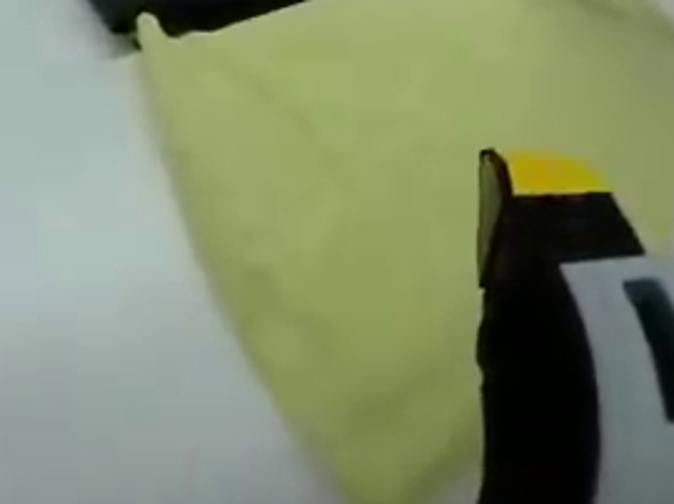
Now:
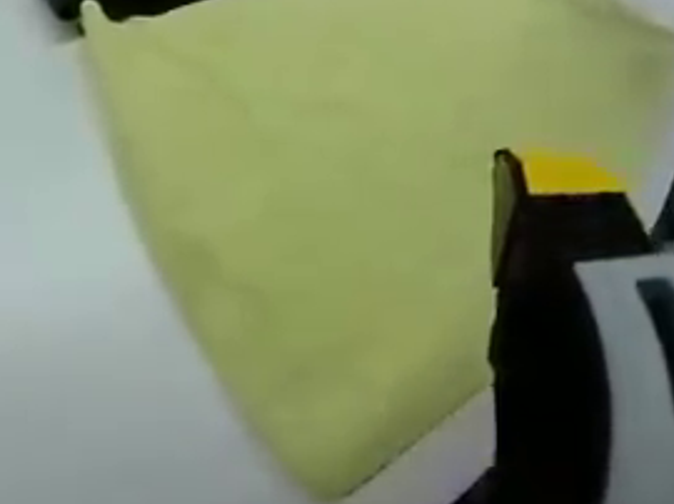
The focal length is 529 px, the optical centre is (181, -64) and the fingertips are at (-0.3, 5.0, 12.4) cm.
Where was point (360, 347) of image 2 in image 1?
[421, 377]
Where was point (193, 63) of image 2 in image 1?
[253, 80]
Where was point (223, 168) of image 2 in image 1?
[287, 191]
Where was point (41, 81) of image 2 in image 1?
[88, 92]
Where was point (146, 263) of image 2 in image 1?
[199, 279]
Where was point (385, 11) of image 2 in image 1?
[445, 27]
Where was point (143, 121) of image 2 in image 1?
[201, 137]
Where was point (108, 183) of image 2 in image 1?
[160, 196]
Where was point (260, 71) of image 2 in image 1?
[323, 90]
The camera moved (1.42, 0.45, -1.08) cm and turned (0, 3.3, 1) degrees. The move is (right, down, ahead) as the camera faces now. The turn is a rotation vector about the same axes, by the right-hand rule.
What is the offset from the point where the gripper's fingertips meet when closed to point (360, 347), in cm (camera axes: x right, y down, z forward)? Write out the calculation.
Same point in image 1: (421, 377)
Lens distortion: too large to triangulate
Depth by eye ≈ 12.8 cm
Right of the camera ≈ 5.9 cm
Down from the camera ≈ 13.7 cm
Offset = (right, down, depth) − fingertips = (5.9, 13.7, 12.8) − (-0.3, 5.0, 12.4) = (6.2, 8.7, 0.4) cm
Between the fingers? no
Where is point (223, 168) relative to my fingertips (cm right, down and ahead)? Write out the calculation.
Same point in image 1: (287, 191)
Lens distortion: too large to triangulate
Depth by eye ≈ 19.1 cm
Right of the camera ≈ 1.6 cm
Down from the camera ≈ 9.0 cm
Offset = (right, down, depth) − fingertips = (1.6, 9.0, 19.1) − (-0.3, 5.0, 12.4) = (1.9, 4.0, 6.7) cm
Between the fingers? no
